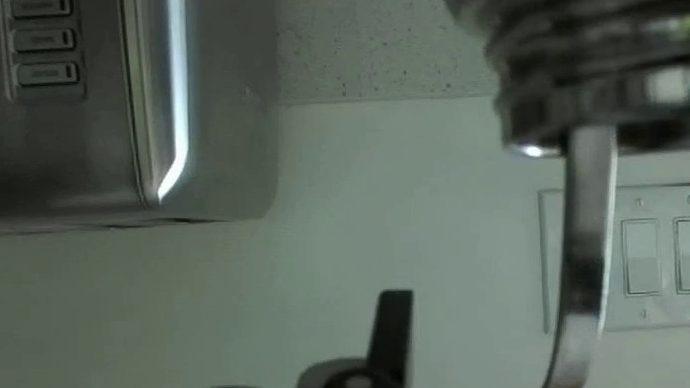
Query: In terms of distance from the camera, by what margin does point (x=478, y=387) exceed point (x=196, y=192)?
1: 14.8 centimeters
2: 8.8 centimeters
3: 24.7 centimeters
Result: 3
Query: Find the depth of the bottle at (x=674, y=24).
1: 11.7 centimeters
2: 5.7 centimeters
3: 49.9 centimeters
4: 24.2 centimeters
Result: 1
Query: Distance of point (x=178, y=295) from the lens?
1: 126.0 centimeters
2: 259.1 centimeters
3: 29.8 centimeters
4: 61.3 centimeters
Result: 4
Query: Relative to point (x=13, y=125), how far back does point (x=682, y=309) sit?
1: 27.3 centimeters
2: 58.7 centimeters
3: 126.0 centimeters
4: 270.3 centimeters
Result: 1
